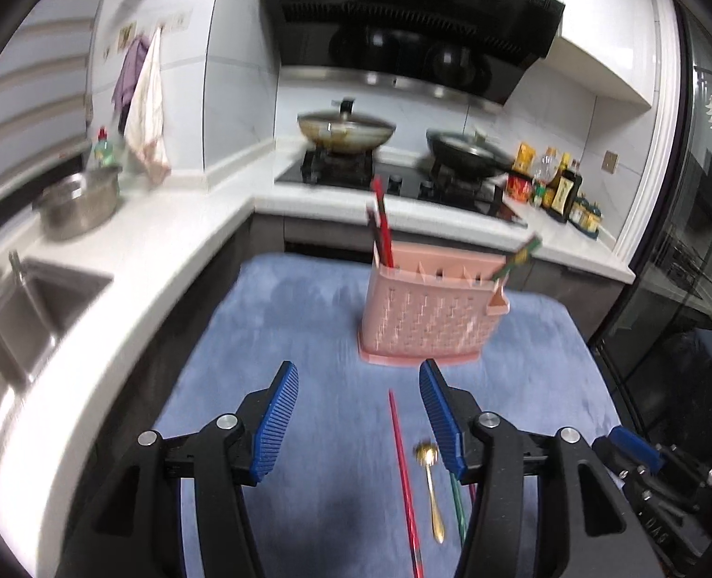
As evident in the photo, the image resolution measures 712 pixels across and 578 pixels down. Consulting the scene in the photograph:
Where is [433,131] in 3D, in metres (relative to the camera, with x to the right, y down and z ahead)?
(0.266, -0.546, 0.864)

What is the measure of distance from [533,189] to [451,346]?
99.0 centimetres

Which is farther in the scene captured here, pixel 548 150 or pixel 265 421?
pixel 548 150

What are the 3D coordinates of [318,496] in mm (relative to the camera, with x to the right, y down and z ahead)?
(-38, 207, 230)

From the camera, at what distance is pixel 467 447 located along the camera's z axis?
0.068 m

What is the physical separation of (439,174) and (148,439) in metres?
1.048

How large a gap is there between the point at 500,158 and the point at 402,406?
0.799m

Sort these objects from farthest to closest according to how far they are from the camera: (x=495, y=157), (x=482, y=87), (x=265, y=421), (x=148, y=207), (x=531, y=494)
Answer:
(x=482, y=87), (x=495, y=157), (x=148, y=207), (x=531, y=494), (x=265, y=421)

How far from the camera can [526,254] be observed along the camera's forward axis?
10.70 inches

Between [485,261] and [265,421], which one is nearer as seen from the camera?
[265,421]

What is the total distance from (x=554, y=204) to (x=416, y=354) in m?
0.985

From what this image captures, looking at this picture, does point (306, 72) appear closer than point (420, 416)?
No

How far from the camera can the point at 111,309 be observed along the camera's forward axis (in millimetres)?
290

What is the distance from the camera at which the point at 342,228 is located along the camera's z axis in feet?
2.297

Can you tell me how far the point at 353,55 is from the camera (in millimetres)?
776

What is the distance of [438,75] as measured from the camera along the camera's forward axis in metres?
0.806

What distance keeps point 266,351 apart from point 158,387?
20.4 centimetres

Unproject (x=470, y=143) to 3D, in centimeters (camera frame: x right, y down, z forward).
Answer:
(37.1, -47.3, 79.4)

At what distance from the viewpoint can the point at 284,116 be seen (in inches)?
40.26

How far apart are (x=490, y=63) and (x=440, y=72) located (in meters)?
0.197

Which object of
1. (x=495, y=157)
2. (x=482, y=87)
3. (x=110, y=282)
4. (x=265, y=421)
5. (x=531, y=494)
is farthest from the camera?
(x=482, y=87)

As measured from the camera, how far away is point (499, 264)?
0.356 meters

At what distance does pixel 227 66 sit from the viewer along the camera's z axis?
1.752 ft
